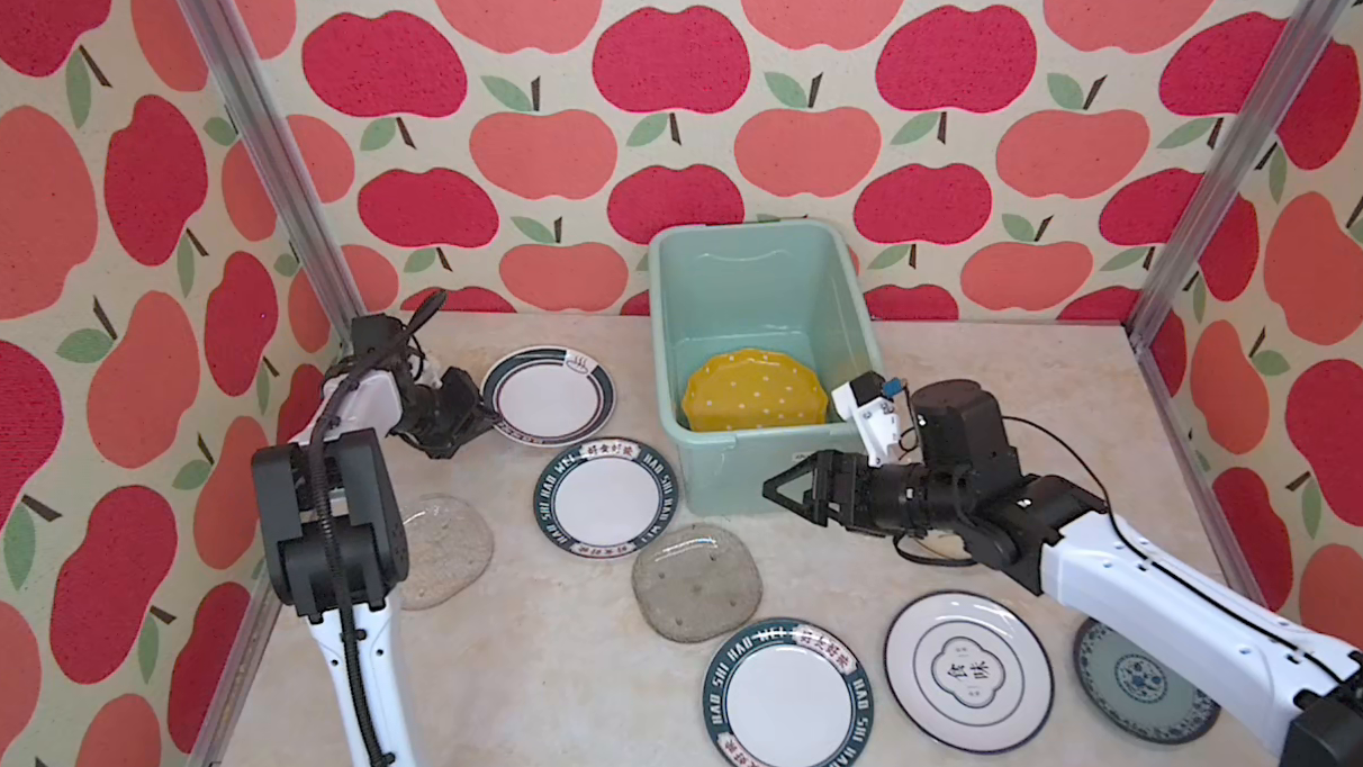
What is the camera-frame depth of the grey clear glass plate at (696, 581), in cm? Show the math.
Opposite edges: (633, 581), (760, 581)
Real span: about 14.9 cm
Span in pixels = 760 - 633 = 127 px
Focal length: about 820 px
Depth = focal length * real span / span in pixels = 820 * 14.9 / 127 = 96.2 cm
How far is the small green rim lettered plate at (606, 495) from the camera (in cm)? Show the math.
Opposite edges: (534, 495), (678, 495)
Real span: about 18.1 cm
Span in pixels = 678 - 534 = 144 px
Depth = focal length * real span / span in pixels = 820 * 18.1 / 144 = 103.1 cm
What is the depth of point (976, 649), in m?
0.91
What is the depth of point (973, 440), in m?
0.64
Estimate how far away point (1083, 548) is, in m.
0.57
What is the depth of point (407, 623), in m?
0.94
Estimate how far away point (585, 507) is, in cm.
102.6
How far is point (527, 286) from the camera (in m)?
1.22
